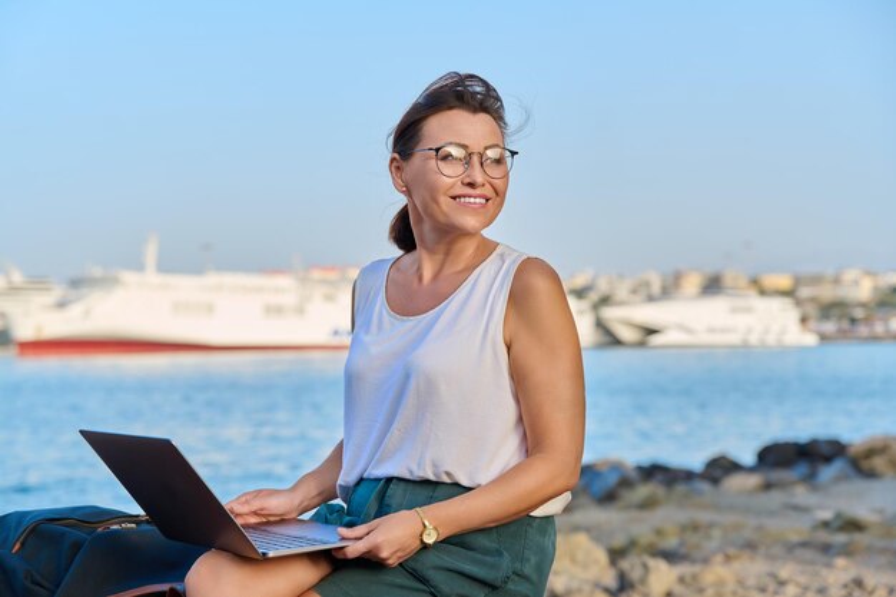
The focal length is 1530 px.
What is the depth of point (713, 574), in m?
4.406
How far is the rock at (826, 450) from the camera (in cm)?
1011.7
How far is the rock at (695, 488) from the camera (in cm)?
834.0
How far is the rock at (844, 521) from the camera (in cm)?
574.2
